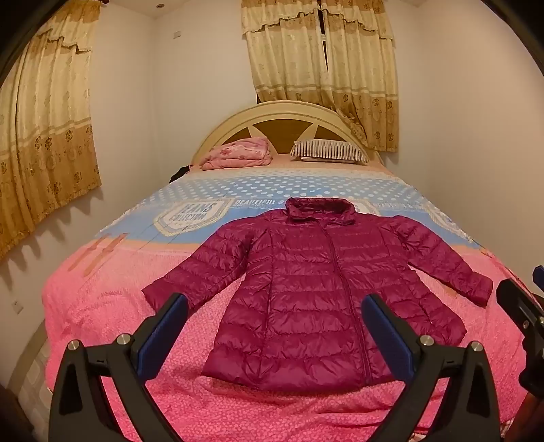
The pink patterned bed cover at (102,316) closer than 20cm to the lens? Nope.
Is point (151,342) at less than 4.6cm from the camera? Nope.
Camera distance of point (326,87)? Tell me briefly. About 148.0cm from the camera.
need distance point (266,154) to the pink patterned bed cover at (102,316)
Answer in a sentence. The distance is about 156.1cm.
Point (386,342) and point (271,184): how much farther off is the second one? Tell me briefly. 96.7cm more distance.
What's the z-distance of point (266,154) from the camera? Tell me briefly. 160.3cm from the camera.
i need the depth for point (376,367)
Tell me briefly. Roughly 23.5cm.
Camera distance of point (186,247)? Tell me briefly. Depth: 57.5cm.
